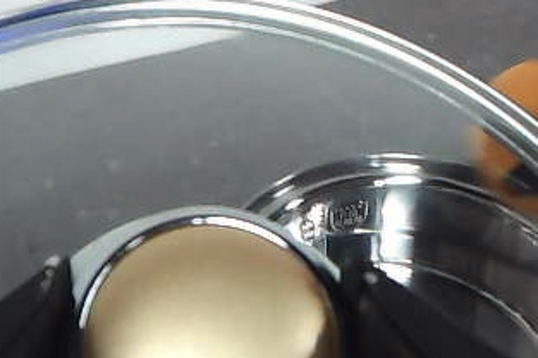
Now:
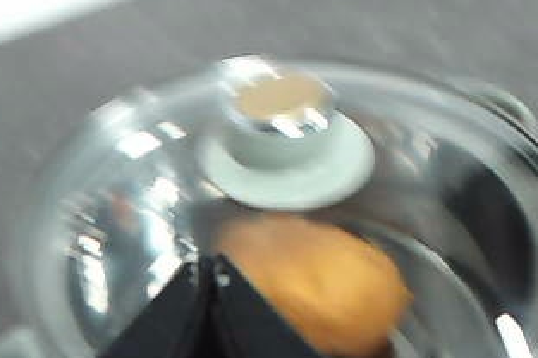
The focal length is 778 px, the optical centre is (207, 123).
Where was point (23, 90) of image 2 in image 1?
[191, 100]
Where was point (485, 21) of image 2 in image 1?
out of view
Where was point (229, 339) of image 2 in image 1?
on the gripper
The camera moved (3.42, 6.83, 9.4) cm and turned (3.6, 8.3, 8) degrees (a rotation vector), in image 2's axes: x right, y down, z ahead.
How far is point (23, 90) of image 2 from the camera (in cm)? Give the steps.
Same point in image 1: (191, 100)
Lens distortion: small
Without the rotation = (191, 100) rotated by (-3.6, -8.3, -8) degrees = (78, 159)
Shift in y = 159 - 90 = 69 px
Pixels from centre = 159 - 123 = 36 px
Depth = (focal length * move down - pixels from centre * move ahead) / shift = (778 * 6.83 - 36 * 9.4) / 69 = (5313.74 - 338.4) / 69 = 4975.34 / 69 = 72.1 cm
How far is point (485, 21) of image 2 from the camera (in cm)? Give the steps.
Same point in image 1: out of view, so can't triangulate
Depth by eye: about 71.3 cm
